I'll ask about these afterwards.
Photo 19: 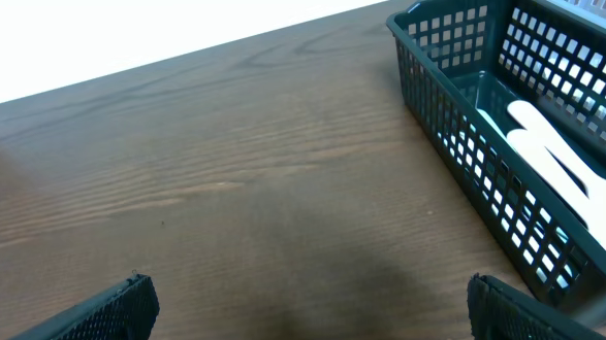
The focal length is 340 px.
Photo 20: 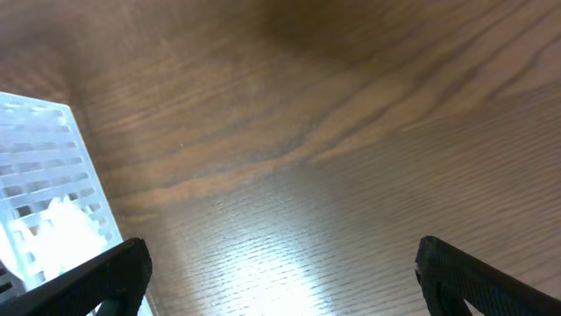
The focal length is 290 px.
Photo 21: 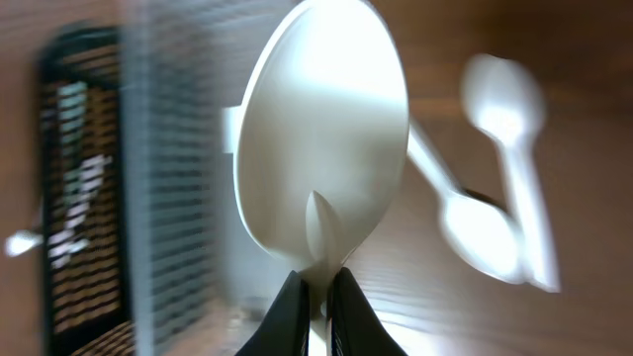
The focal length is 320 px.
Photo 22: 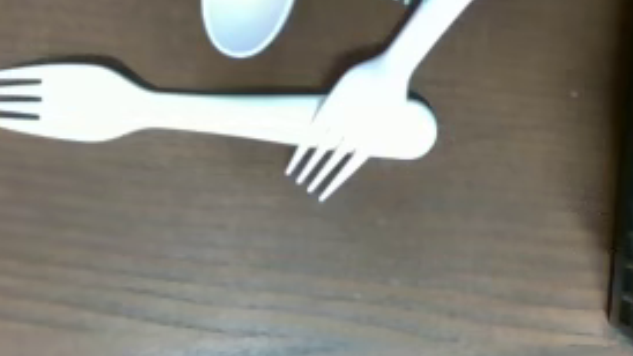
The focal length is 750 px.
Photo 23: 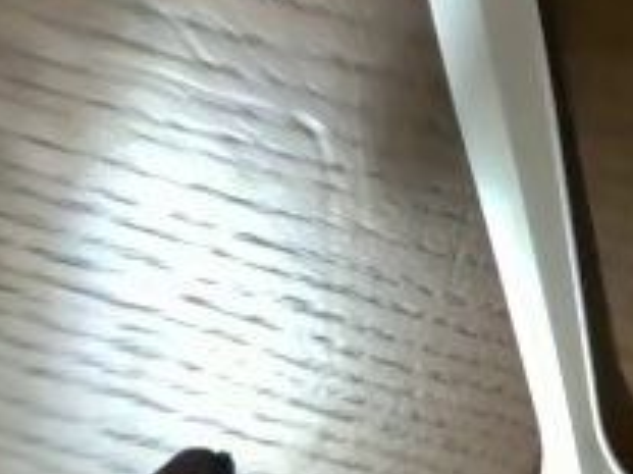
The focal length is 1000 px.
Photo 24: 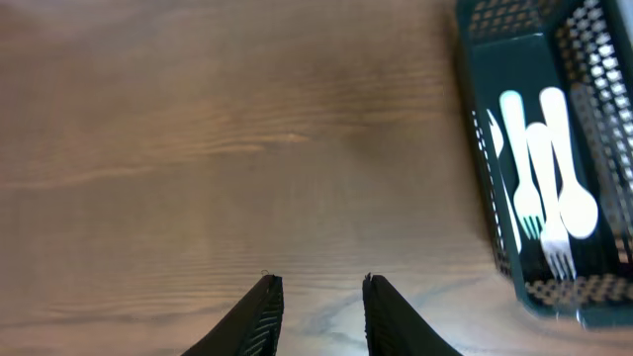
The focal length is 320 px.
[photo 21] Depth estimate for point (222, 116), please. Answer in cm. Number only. 31.6
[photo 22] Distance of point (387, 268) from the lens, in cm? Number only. 28.3
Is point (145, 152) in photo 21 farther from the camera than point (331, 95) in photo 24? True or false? false
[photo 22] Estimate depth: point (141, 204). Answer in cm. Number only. 28.3
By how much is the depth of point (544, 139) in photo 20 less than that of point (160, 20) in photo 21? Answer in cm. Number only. 4.9
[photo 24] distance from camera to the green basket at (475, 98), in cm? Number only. 29.7
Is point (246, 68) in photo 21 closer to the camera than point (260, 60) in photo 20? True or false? false
